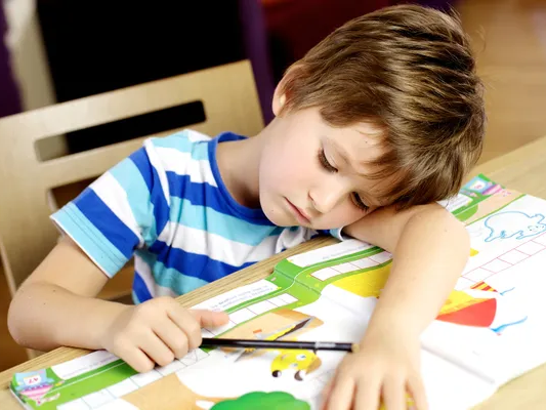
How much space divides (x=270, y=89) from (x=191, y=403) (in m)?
1.56

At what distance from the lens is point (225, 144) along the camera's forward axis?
35.7 inches

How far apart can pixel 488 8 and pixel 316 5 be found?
204 cm

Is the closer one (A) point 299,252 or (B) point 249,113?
(A) point 299,252

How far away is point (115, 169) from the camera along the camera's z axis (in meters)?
0.81

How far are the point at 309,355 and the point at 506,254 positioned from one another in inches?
10.0

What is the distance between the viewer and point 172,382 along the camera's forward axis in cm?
56

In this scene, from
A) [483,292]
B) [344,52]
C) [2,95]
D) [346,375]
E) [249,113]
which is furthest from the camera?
[2,95]

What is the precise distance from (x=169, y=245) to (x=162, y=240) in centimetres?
1

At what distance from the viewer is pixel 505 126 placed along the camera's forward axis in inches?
96.3

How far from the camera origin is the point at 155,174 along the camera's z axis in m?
0.83

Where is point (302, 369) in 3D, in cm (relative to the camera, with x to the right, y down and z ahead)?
(2, 13, 56)

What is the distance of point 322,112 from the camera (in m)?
0.74

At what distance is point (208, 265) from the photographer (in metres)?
0.86

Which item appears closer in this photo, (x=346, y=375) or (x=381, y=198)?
(x=346, y=375)

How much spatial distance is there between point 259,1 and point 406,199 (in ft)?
4.25

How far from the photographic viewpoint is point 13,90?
2.04 meters

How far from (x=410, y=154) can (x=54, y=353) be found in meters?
0.39

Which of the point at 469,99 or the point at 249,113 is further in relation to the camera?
the point at 249,113

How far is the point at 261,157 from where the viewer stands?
81 centimetres

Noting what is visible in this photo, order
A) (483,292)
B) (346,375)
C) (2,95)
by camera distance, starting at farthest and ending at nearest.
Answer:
1. (2,95)
2. (483,292)
3. (346,375)

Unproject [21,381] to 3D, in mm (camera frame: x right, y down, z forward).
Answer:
(-203, 142, 564)

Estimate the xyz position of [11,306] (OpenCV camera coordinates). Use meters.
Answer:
(-0.26, 0.10, 0.71)
